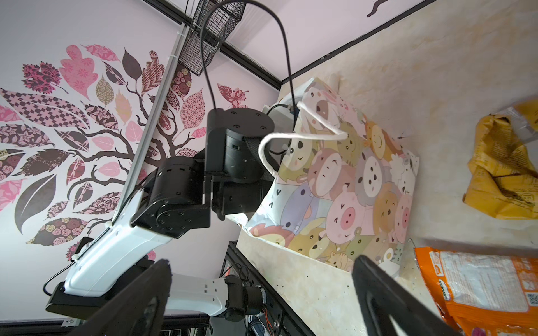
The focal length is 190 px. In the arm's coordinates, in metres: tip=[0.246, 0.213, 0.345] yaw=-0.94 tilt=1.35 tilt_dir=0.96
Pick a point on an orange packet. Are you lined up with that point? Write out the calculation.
Orange packet: at (482, 288)
Spot straight below the gripper: (461, 301)
Error right in the image ≈ 0.026 m
Error up in the image ≈ 0.010 m
Image right, in the arm's axes = (cos(yaw), sin(yaw)) = (cos(-0.94), sin(-0.94)) = (0.590, -0.808)
Image up, in the arm's axes = (-sin(yaw), cos(yaw)) = (0.808, 0.590)
Move = error right × image right + error up × image up = 0.026 × (0.590, -0.808) + 0.010 × (0.808, 0.590) = (0.023, -0.015) m
Target = tip + move = (0.246, 0.213) + (0.023, -0.015) = (0.269, 0.198) m
Distance to move = √(0.023² + (-0.015)²) = 0.027 m
Lined up (within 0.02 m)? 0.027 ≥ 0.02, so no
